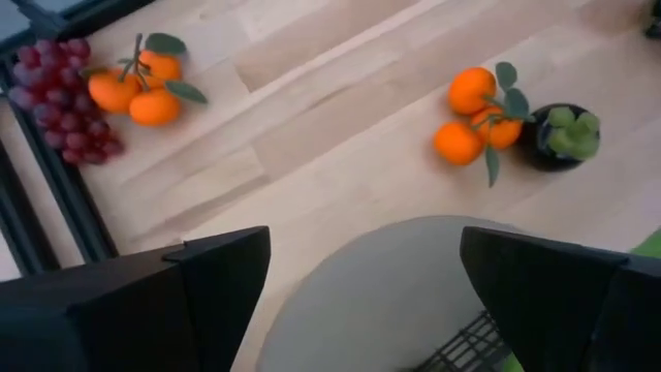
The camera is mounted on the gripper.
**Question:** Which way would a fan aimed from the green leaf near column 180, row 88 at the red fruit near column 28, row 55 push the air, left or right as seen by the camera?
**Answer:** left

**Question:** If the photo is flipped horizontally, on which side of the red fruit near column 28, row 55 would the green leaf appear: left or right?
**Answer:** left

